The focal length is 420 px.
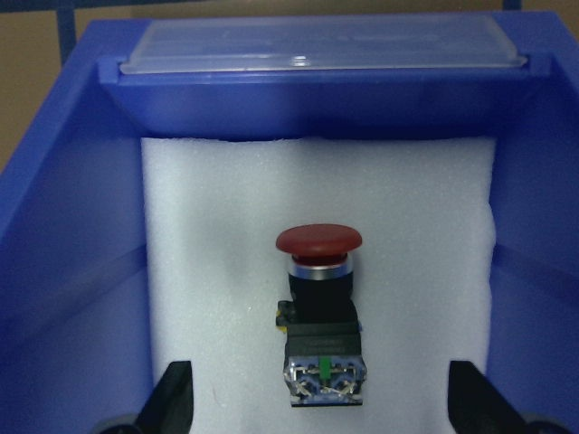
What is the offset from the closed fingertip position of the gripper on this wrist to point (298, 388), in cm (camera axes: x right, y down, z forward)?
(-0.9, 1.9, 2.9)

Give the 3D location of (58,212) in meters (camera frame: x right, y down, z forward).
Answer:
(-0.078, -0.002, 0.141)

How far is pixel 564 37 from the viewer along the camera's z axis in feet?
0.532

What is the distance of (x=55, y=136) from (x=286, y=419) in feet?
0.575

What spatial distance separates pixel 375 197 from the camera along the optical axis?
8.07 inches

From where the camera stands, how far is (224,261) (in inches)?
8.34

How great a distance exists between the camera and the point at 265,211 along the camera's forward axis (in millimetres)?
208

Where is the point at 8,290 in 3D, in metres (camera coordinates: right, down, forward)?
(-0.080, 0.020, 0.118)

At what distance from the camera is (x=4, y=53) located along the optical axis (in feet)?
0.748

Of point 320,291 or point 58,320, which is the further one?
point 320,291

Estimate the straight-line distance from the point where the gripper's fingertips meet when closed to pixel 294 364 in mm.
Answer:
30

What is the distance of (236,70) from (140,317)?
0.413 feet

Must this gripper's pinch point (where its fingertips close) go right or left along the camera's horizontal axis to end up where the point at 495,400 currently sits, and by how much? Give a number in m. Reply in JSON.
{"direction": "right", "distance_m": 0.044}

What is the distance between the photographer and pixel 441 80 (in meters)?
0.164

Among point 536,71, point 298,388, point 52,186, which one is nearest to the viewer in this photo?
point 52,186

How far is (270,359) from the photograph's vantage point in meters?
0.218

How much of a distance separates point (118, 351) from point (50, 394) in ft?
0.151

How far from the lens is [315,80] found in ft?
0.544

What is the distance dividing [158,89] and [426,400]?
19.8 cm

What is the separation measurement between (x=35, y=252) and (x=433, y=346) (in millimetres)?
182

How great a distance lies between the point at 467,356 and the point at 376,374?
0.153 ft

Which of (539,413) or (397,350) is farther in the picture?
(397,350)

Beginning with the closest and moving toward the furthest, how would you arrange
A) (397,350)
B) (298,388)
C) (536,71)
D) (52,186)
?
1. (52,186)
2. (536,71)
3. (298,388)
4. (397,350)

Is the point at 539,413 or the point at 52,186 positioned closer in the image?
the point at 52,186

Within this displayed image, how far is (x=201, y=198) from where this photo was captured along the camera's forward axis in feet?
0.679

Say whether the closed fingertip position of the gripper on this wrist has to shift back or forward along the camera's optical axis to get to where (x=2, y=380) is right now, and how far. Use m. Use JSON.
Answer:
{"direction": "back", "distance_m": 0.044}

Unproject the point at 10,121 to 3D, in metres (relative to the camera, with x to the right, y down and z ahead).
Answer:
(-0.157, -0.054, 0.233)
